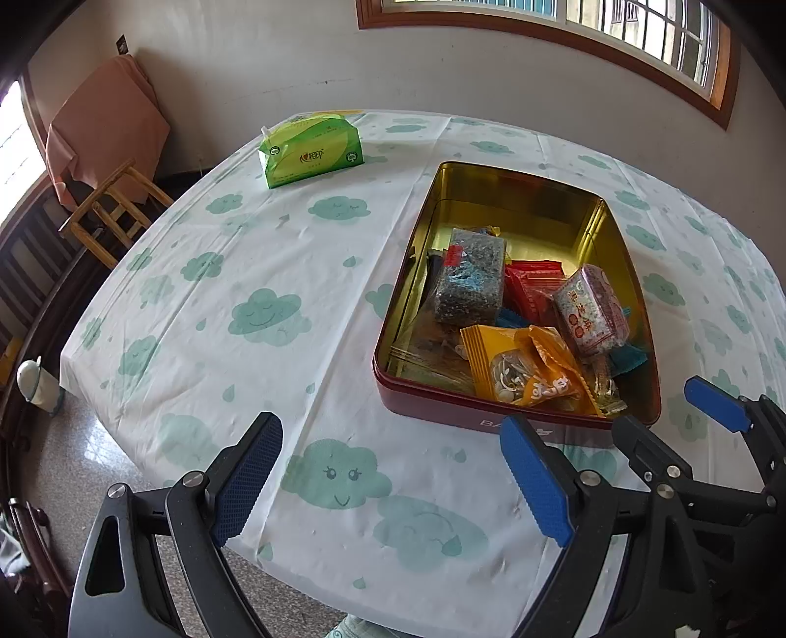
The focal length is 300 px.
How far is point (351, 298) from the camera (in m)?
0.239
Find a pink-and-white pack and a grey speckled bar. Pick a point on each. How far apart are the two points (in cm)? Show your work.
Pink-and-white pack: at (590, 309), depth ≈ 14.8 cm
Grey speckled bar: at (469, 282), depth ≈ 15.8 cm
Difference across the image ≈ 7.4 cm
Depth difference = 15.8 − 14.8 = 1.0 cm
Distance = √(difference across the image² + depth difference²) = √(7.4² + 1.0²) = 7.5 cm
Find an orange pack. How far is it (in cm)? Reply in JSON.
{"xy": [521, 371], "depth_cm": 13.9}
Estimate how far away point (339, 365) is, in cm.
20.8
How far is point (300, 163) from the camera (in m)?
0.330
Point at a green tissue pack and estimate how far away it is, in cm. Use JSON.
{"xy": [312, 150], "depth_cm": 32.5}
